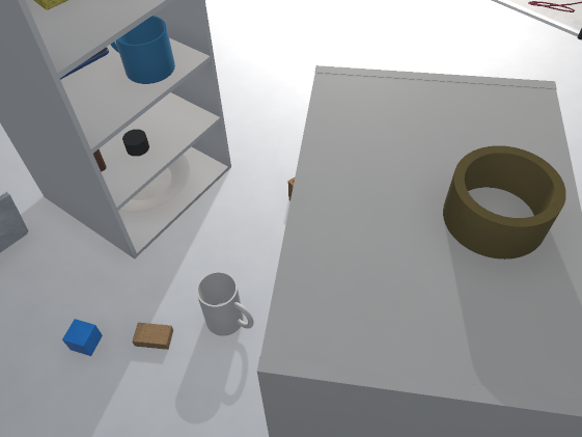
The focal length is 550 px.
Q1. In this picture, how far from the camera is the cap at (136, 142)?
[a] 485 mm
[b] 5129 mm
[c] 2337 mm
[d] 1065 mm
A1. [d] 1065 mm

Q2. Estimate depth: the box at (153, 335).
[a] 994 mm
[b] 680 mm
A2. [a] 994 mm

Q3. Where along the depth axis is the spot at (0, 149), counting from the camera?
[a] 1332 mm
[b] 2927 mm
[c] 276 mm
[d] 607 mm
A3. [a] 1332 mm

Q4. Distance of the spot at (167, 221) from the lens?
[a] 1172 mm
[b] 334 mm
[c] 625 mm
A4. [a] 1172 mm

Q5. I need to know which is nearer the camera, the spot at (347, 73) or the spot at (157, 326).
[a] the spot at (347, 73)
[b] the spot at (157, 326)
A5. [a] the spot at (347, 73)

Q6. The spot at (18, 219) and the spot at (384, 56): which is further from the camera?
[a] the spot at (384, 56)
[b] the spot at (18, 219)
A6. [a] the spot at (384, 56)

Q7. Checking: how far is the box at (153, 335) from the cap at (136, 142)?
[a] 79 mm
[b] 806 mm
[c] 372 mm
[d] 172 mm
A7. [c] 372 mm

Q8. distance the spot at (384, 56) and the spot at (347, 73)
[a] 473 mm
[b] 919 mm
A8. [b] 919 mm

